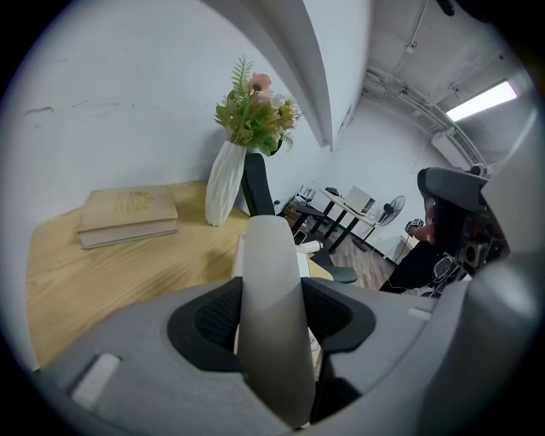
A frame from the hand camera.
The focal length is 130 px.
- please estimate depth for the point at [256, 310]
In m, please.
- About 0.088m
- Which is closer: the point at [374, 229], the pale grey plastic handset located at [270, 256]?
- The pale grey plastic handset located at [270, 256]
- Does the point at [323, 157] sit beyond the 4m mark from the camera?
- No
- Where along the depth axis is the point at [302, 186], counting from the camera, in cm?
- About 252.8cm
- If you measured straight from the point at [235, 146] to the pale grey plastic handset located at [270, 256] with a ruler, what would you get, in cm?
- About 22.5cm
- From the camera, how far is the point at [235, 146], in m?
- About 0.232m
